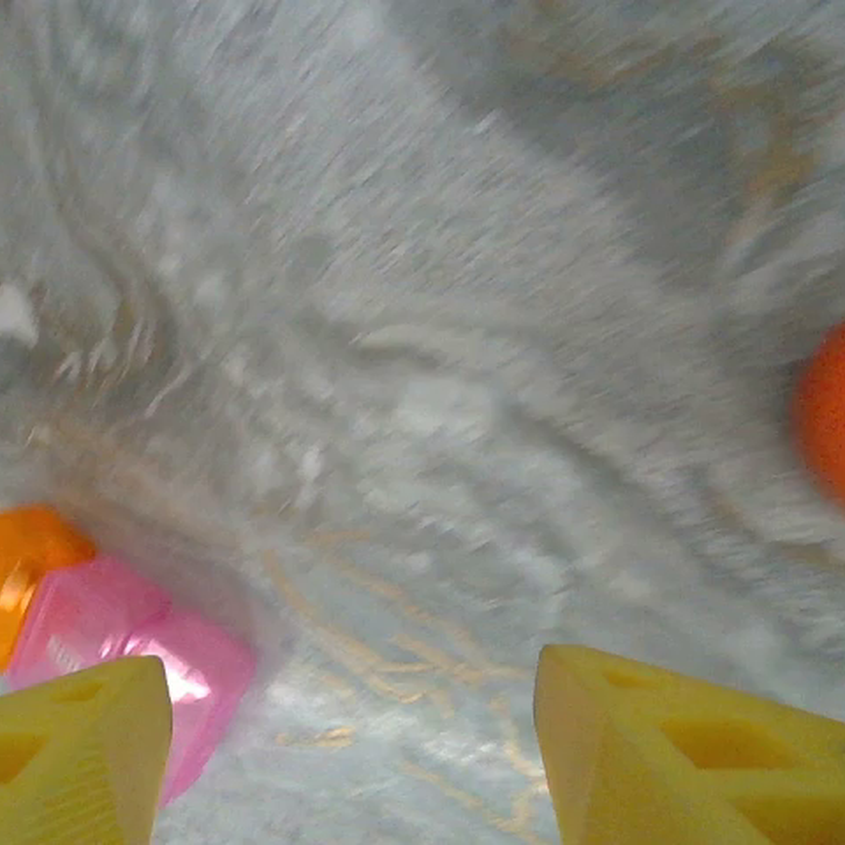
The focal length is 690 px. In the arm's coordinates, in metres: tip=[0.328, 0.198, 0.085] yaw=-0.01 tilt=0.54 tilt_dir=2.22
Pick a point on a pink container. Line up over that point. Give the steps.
Pink container: at (97, 611)
Going straight down, the gripper lands at: (458, 565)
Offset right in the picture ≈ -0.088 m
Offset up in the picture ≈ -0.013 m
Picture right, in the arm's axes = (cos(yaw), sin(yaw)) = (cos(-0.01), sin(-0.01)) = (1.000, -0.010)
Picture up, in the arm's axes = (-sin(yaw), cos(yaw)) = (0.010, 1.000)
Move = offset right · picture right + offset up · picture up = -0.088 · (1.000, -0.010) + (-0.013) · (0.010, 1.000) = (-0.088, -0.012) m
Target = tip + move = (0.328, 0.198) + (-0.088, -0.012) = (0.240, 0.186) m
Distance to move = √((-0.088)² + (-0.012)²) = 0.089 m
Lined up already (within 0.02 m)? 0.089 ≥ 0.02, so no
